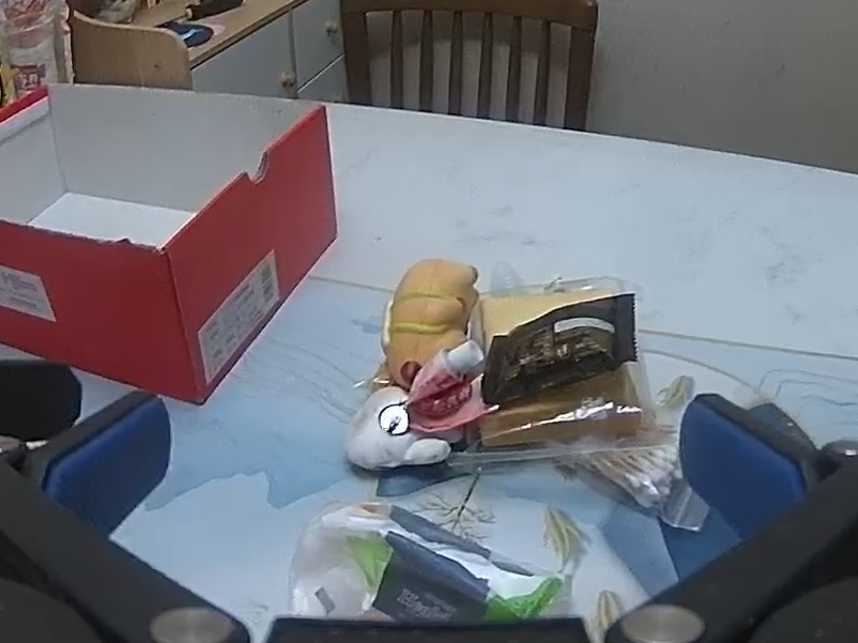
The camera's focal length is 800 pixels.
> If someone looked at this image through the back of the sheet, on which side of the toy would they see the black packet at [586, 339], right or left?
left
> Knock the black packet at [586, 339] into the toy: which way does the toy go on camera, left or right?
left
